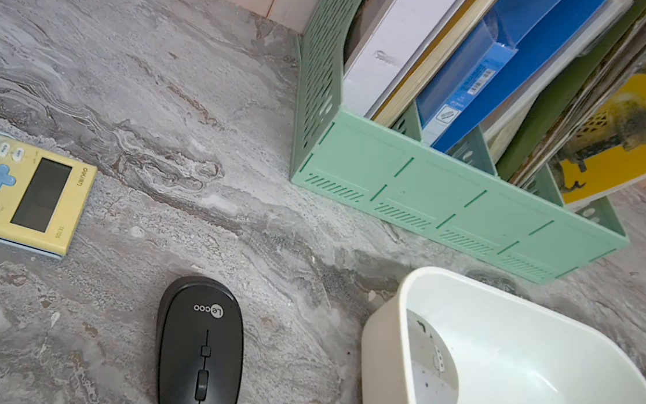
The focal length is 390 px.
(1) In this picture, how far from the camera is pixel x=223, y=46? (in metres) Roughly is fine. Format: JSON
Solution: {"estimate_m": 0.47}
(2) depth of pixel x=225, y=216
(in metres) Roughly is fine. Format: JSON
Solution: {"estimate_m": 0.33}
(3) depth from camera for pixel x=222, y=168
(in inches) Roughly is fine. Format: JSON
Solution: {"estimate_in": 14}
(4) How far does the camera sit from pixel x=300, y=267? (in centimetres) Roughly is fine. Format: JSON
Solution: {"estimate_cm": 34}
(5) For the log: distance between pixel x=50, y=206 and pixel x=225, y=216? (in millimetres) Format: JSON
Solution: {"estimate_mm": 141}
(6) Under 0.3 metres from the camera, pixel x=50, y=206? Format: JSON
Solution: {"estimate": true}
